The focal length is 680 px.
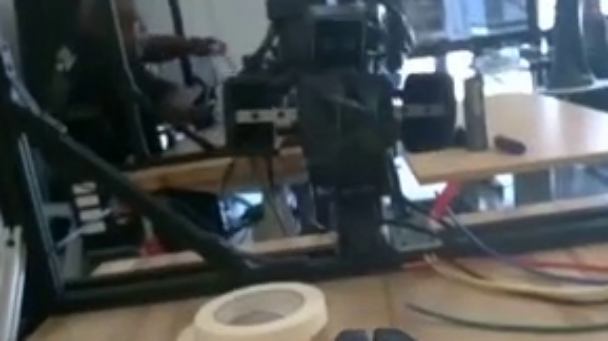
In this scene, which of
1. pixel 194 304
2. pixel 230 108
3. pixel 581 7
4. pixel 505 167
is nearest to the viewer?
pixel 230 108

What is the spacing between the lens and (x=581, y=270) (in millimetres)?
660

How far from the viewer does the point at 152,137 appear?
7.532ft

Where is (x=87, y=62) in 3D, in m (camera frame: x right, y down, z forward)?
(-0.677, -0.334, 2.226)

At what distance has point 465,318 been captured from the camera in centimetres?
59.1

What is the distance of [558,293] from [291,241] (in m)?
0.359

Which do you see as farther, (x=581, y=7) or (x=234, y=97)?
(x=581, y=7)

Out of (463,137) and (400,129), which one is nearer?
(400,129)

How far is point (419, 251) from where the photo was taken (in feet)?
2.423

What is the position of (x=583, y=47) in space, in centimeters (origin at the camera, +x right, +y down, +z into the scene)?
(152.3, -66.4, 375.4)

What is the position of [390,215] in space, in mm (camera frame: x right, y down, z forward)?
(98, 52, 775)

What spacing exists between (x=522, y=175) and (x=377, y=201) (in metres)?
1.303

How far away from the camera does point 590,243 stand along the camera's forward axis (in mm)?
730

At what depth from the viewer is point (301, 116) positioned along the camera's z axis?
0.534m

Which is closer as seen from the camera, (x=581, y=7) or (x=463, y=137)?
(x=463, y=137)

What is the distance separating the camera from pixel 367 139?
20.57 inches

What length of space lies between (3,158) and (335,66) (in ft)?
1.266

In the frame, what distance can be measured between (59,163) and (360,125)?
37.9 centimetres

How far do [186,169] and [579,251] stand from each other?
1486 millimetres

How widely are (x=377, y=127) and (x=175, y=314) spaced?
326 millimetres

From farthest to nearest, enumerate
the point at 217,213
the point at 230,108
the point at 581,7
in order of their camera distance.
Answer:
1. the point at 581,7
2. the point at 217,213
3. the point at 230,108

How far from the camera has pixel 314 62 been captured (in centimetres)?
56.9

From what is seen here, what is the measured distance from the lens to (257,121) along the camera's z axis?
0.551m
